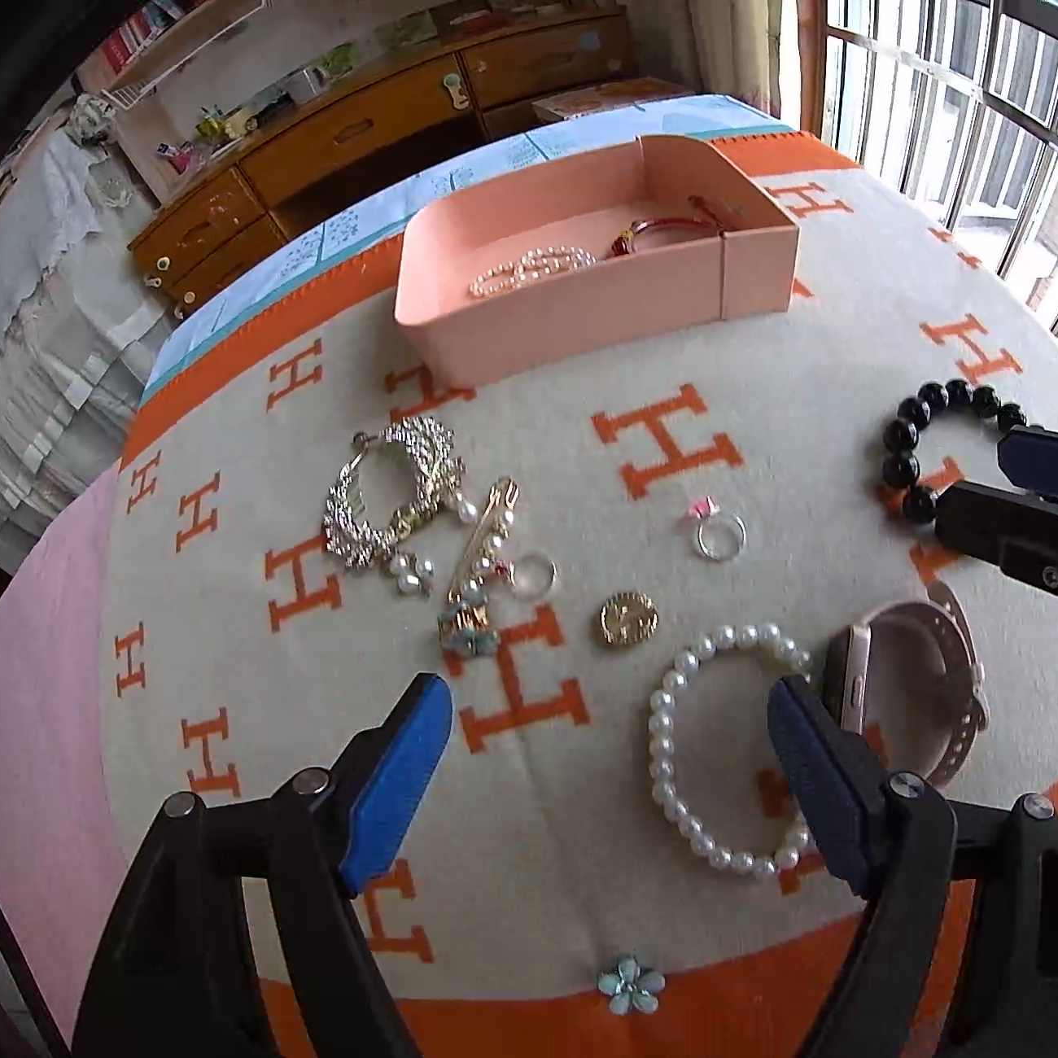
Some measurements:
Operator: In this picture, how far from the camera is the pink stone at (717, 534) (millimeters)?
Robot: 175
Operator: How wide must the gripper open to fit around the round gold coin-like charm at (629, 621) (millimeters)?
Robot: 23
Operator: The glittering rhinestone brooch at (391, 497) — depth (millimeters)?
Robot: 205
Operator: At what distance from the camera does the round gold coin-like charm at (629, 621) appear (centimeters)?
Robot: 16.6
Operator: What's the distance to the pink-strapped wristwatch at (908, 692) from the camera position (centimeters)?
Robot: 14.3
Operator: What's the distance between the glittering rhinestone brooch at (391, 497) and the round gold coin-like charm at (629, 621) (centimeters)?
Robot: 11.8
